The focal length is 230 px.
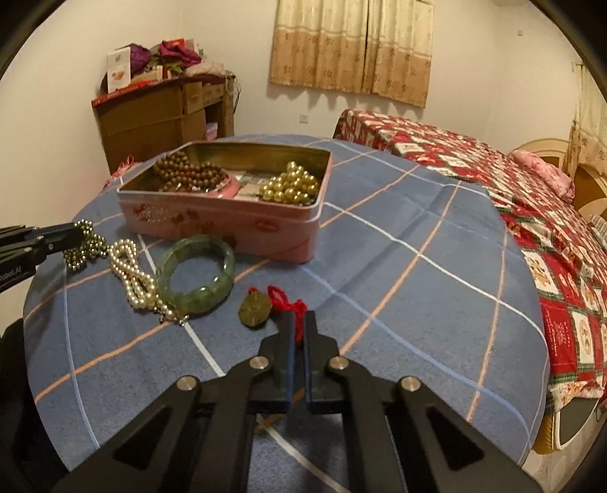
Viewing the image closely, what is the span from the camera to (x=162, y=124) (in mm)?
882

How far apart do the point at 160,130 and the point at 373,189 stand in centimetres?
115.4

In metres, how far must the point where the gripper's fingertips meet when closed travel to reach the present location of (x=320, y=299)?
0.030

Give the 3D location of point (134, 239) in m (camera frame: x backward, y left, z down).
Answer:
(-0.191, 0.161, -0.020)

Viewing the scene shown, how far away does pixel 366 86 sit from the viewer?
5.289 feet

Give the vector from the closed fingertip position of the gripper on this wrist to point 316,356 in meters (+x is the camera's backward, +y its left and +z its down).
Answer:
(0.044, -0.007, 0.002)

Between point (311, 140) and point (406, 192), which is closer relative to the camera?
point (406, 192)

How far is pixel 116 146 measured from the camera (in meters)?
0.911

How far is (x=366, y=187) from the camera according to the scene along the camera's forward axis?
28.7 centimetres

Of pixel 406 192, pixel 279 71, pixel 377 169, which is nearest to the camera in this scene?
pixel 406 192

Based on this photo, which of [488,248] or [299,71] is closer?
[488,248]

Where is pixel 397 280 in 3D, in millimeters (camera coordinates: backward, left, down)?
(-168, -79, 17)

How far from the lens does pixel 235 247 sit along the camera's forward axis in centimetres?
17.9

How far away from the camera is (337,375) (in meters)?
0.072

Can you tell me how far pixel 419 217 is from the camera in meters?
0.239

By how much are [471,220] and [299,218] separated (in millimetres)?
231

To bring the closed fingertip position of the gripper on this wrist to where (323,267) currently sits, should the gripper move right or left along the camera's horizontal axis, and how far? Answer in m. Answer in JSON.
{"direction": "right", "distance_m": 0.020}

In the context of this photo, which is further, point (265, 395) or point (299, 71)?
point (299, 71)

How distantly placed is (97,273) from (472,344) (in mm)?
304

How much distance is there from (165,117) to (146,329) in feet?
3.899

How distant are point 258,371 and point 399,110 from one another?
2.522m

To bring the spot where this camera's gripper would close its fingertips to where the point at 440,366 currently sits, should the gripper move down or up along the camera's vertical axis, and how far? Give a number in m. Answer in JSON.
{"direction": "down", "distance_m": 0.030}

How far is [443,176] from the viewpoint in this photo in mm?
311

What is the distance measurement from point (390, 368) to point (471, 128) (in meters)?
2.975

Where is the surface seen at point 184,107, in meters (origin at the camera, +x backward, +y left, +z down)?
(-0.866, 0.547, -0.745)

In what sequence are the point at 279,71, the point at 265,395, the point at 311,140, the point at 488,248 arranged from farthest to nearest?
the point at 279,71 > the point at 311,140 > the point at 488,248 > the point at 265,395

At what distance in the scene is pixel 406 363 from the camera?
0.383ft
